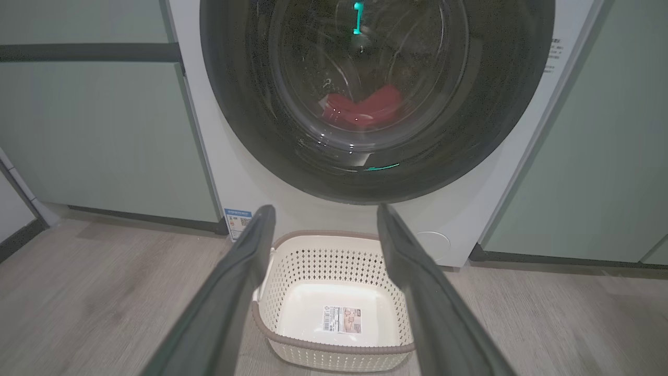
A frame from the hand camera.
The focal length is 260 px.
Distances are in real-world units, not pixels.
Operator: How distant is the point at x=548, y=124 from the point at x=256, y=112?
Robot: 523 millimetres.
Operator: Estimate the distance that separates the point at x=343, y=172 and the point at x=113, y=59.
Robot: 491 millimetres.
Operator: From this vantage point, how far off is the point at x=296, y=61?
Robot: 477 millimetres.
